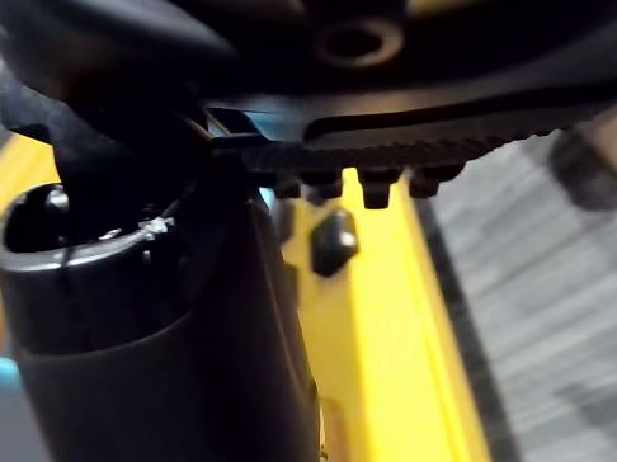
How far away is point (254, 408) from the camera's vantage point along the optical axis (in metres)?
0.069

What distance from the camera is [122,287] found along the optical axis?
51 mm

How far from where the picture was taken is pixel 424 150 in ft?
0.235

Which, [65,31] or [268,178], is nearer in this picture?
[65,31]

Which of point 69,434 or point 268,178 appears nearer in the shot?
point 69,434

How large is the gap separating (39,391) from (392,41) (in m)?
0.072

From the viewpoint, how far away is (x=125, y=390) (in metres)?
0.056

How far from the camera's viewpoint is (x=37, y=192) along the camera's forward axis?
0.208 feet

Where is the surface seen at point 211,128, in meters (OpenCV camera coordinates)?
(-0.016, -0.017, 0.065)

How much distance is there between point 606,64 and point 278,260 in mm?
67

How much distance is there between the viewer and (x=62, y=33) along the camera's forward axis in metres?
0.049

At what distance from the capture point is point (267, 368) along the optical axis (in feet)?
0.232

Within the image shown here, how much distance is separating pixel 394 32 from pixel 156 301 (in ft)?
0.159

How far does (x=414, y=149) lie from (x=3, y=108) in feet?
0.236

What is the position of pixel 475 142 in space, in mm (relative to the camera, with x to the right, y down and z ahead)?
(31, -16, 71)

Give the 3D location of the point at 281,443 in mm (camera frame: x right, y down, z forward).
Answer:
(-5, 42, 77)

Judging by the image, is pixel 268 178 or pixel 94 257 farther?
pixel 268 178

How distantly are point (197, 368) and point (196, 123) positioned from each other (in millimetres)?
38

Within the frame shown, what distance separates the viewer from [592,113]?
0.063 metres

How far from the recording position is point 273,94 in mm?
56
